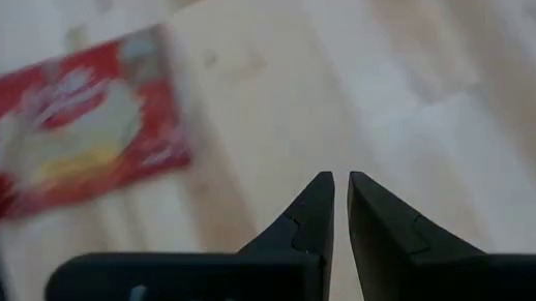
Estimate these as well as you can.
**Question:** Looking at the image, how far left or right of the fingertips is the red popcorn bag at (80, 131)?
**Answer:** That's 18.5 centimetres left.

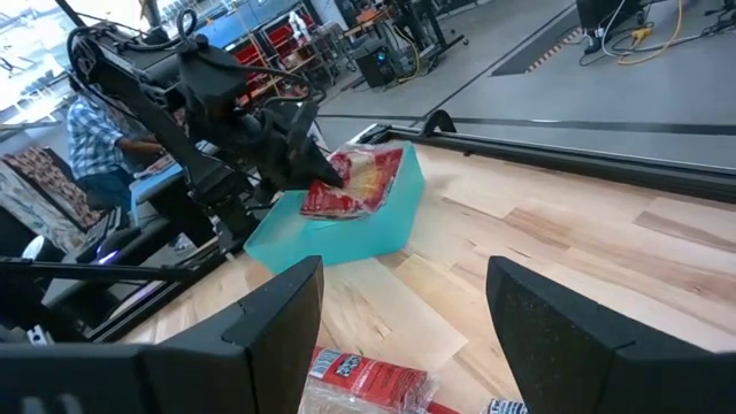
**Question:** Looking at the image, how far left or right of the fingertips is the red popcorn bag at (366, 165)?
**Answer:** That's 2.1 centimetres left.

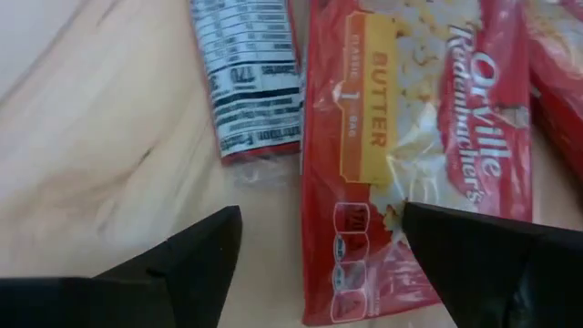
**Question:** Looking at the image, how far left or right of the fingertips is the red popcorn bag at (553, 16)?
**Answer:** That's 13.8 centimetres right.

